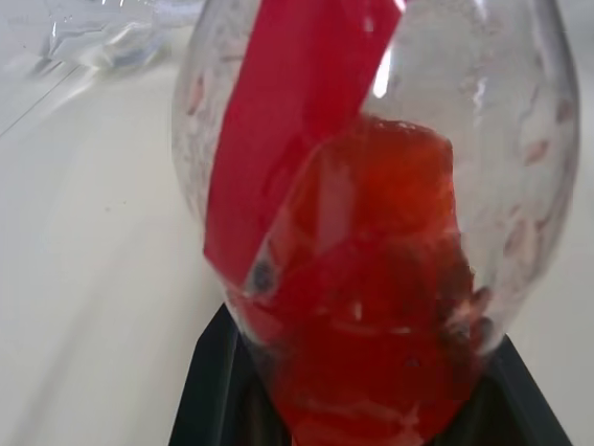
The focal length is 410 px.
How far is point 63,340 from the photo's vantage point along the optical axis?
0.171 meters

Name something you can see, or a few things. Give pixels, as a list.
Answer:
- red drink (374,311)
- bottle (98,6)

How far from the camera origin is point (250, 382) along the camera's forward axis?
6.2 centimetres

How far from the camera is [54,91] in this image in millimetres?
300

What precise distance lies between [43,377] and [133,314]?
0.039 m

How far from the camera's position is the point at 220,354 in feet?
0.216

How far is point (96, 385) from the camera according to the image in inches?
6.21

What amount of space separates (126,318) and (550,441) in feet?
0.527

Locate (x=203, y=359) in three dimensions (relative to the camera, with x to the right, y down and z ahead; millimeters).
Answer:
(-15, 22, 65)

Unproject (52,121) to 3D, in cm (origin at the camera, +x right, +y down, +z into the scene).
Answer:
(-16.5, -6.9, 27.9)

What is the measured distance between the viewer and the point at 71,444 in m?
0.145

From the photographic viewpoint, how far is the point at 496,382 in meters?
0.063

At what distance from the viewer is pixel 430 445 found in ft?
0.226
